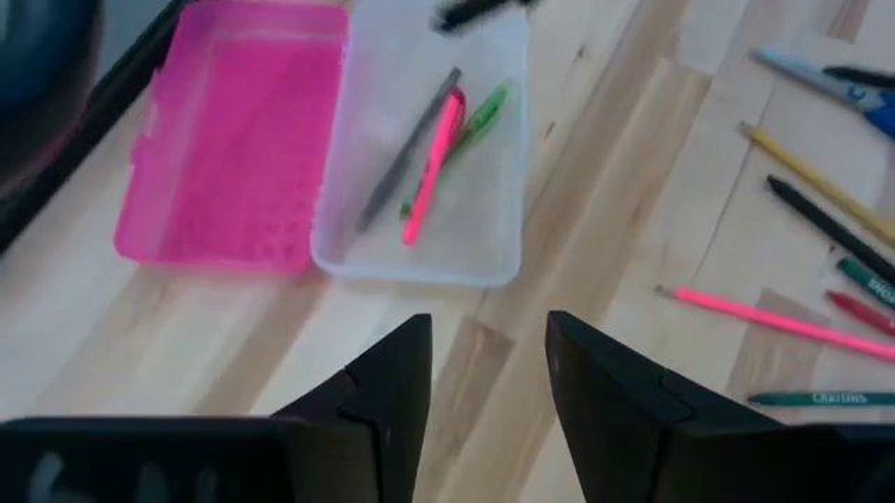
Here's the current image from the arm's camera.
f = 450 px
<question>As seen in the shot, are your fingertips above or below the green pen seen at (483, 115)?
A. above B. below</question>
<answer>B</answer>
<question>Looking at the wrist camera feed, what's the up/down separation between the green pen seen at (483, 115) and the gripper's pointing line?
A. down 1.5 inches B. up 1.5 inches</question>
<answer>B</answer>
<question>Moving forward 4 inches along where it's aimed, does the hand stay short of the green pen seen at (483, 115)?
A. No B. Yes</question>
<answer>B</answer>
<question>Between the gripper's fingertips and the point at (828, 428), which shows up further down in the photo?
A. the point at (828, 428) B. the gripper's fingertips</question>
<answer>A</answer>
